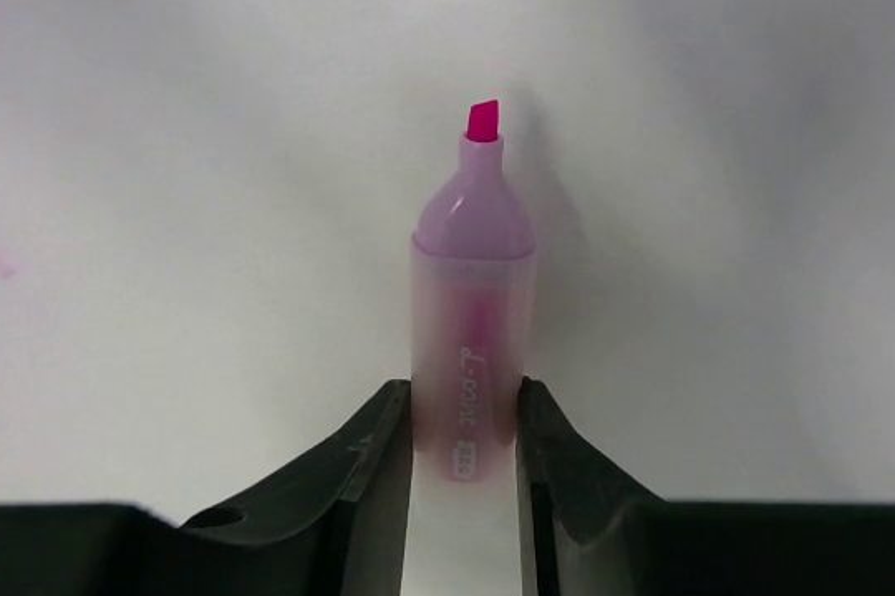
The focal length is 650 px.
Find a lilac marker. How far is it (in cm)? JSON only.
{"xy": [474, 240], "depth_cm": 11.2}
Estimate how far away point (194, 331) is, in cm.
16.0
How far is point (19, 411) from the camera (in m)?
0.18
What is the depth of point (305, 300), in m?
0.15
